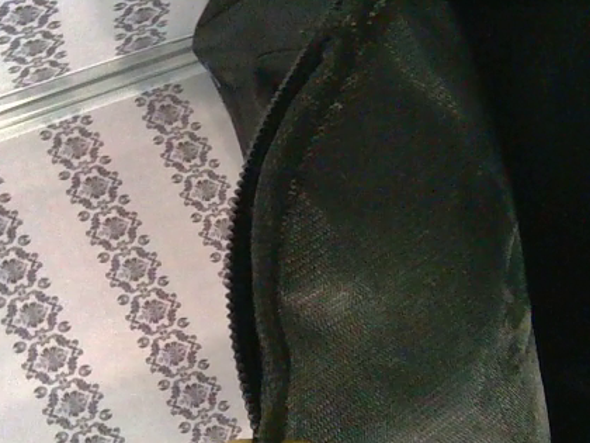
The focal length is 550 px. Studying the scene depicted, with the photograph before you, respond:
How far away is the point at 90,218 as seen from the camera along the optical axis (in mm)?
702

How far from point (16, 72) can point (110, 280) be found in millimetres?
271

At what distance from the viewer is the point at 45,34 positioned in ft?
2.002

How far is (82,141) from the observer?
72.2cm

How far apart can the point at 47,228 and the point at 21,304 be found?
0.326 ft

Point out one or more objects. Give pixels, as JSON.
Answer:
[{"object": "zip", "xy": [242, 242]}]

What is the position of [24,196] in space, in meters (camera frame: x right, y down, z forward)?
(-0.342, -0.032, 0.683)

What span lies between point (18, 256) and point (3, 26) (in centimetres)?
26.7

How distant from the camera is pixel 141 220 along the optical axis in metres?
0.722

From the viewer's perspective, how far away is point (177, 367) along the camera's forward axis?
2.264 ft

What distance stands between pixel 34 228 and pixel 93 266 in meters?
0.086

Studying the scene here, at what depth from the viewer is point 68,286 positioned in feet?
2.209

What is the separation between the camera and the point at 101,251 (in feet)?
2.286

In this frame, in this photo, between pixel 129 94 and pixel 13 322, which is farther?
pixel 129 94

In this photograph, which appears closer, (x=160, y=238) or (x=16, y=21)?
(x=16, y=21)

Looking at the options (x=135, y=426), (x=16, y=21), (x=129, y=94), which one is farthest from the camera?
(x=129, y=94)

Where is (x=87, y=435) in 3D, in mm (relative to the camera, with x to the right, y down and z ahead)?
(-251, 258, 637)

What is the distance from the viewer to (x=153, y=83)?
0.767 m
